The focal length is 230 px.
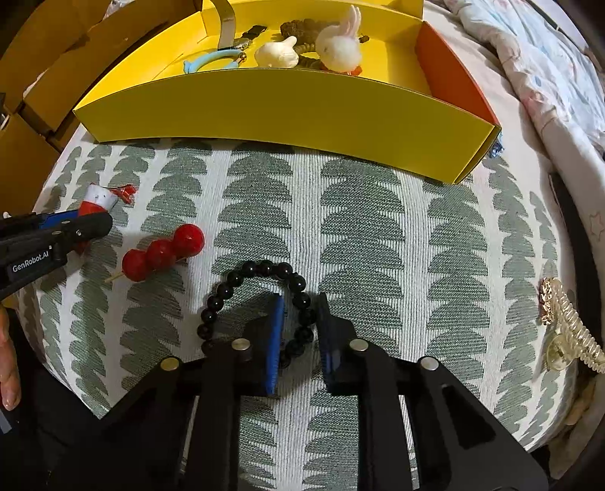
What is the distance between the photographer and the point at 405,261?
4.71 inches

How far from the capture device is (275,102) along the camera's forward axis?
106mm

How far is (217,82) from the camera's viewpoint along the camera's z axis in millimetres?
98

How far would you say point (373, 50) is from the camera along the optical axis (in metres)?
0.189

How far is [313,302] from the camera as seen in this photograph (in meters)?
0.120

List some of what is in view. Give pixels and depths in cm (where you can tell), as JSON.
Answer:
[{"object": "red three-berry skewer pin", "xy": [162, 250], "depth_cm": 11.4}, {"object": "black bead bracelet", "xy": [242, 272]}]

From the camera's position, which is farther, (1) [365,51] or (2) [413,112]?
(1) [365,51]

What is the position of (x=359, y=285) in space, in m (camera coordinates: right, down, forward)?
(0.032, 0.023, 0.119)

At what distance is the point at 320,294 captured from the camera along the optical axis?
118mm

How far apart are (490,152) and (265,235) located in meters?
0.197

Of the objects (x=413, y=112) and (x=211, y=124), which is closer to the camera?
(x=413, y=112)

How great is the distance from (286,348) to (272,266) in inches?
1.75

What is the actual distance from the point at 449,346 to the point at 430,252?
0.188 ft

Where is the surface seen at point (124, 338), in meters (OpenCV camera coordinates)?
(-0.117, 0.064, 0.115)

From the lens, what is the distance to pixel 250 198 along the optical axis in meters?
0.138

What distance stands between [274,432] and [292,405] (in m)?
0.022

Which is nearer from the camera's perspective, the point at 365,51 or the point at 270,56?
the point at 270,56

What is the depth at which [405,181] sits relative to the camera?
0.127 metres
